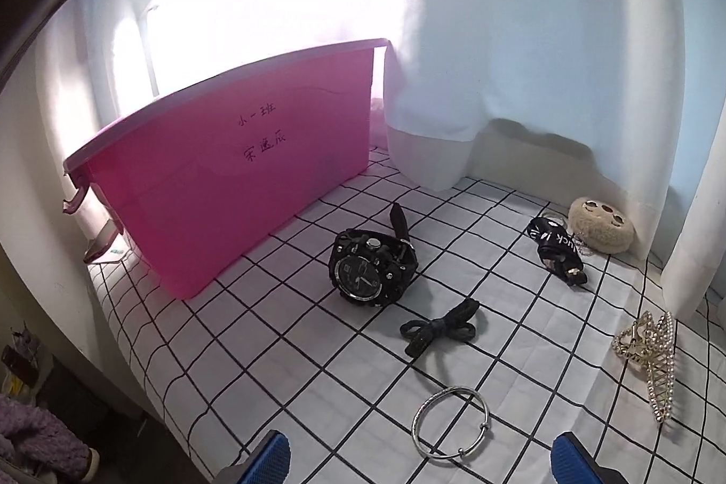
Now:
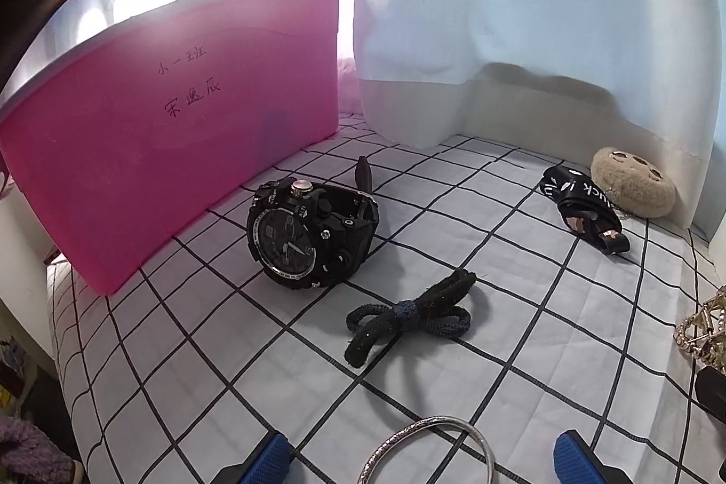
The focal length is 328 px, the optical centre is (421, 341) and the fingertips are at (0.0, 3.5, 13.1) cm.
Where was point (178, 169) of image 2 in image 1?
[251, 203]
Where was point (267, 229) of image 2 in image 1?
[345, 266]
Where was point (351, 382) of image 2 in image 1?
[405, 366]
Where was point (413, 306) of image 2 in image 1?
[443, 322]
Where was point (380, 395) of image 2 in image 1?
[423, 374]
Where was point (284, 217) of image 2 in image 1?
[360, 261]
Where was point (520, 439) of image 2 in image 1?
[504, 399]
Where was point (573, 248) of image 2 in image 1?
[546, 281]
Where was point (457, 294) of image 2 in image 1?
[468, 315]
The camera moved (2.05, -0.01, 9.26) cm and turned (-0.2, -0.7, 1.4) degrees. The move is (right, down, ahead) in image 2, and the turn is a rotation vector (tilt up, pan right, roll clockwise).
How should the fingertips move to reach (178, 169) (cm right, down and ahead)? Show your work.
In image 1: (251, 203)
Lens distortion: too large to triangulate
Depth by eye: about 16.7 cm
Right of the camera: about -17.9 cm
Down from the camera: about -12.7 cm
Offset = (right, down, depth) - fingertips = (-17.9, -12.7, 16.7) - (0.0, 3.5, 13.1) = (-17.9, -16.2, 3.6) cm
Would the fingertips close on that exact spot? no
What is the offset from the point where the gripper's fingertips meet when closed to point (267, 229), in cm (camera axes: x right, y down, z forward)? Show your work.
In image 1: (345, 266)
Lens distortion: too large to triangulate
Depth by eye: about 13.9 cm
Right of the camera: about -7.4 cm
Down from the camera: about -5.4 cm
Offset = (right, down, depth) - fingertips = (-7.4, -5.4, 13.9) - (0.0, 3.5, 13.1) = (-7.4, -8.9, 0.8) cm
Would the fingertips close on that exact spot? no
